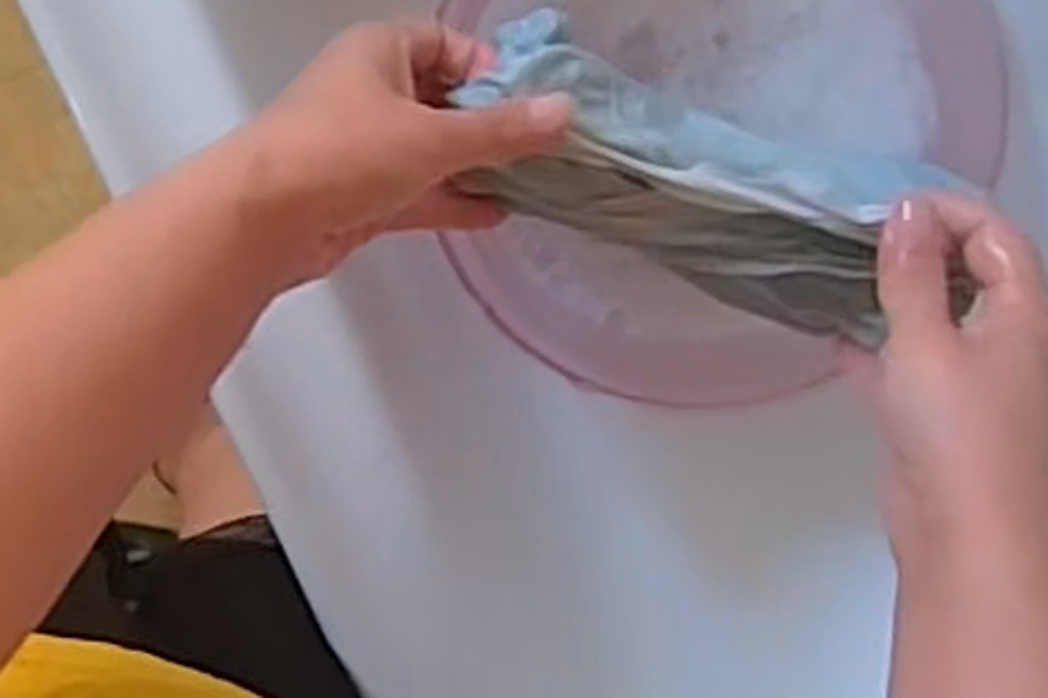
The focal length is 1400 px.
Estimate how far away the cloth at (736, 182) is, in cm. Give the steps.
Edges: (452, 94), (878, 272)
Real span ≈ 16.7 cm
Span in the image = √((878 − 452)² + (272 − 94)²) = 462 px
Depth = focal length × real span / span in the image = 1400 × 16.7 / 462 = 50.6 cm
